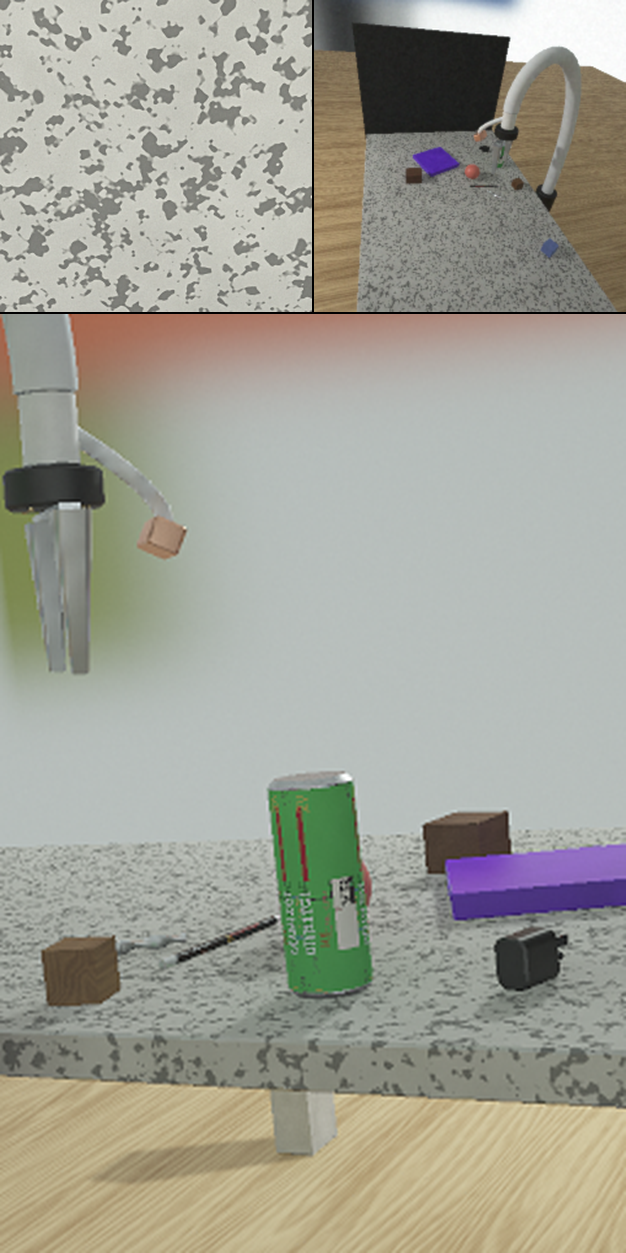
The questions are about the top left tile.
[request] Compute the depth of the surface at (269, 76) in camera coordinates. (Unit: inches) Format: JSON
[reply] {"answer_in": 12.0}
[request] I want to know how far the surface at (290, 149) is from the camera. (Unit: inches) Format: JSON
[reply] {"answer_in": 12.5}
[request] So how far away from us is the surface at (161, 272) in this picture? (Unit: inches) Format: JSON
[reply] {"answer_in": 13.7}
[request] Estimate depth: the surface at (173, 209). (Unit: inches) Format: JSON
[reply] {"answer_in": 13.1}
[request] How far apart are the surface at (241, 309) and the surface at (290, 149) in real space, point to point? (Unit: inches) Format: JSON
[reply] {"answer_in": 3.7}
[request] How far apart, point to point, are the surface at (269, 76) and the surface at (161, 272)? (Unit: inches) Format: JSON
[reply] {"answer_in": 4.5}
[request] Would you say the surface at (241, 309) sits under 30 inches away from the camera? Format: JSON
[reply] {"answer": true}
